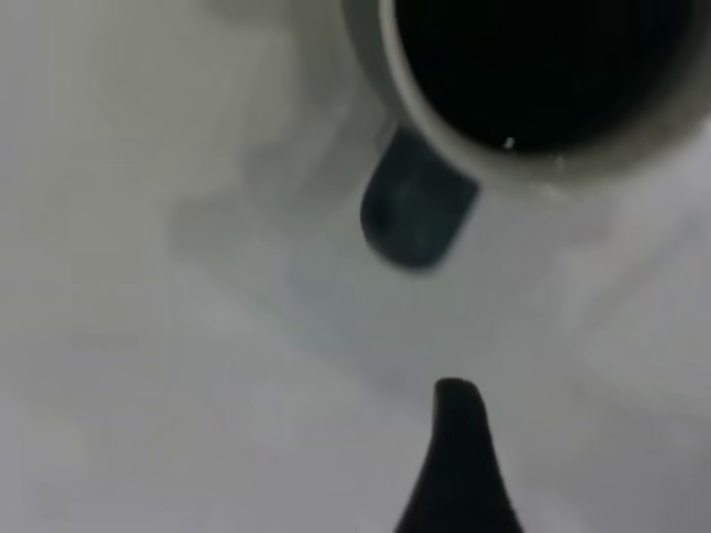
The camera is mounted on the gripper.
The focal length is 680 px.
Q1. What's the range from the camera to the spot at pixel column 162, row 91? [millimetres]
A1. 243 millimetres

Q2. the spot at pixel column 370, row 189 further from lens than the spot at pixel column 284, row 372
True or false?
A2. False

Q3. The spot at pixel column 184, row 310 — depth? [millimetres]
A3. 277 millimetres

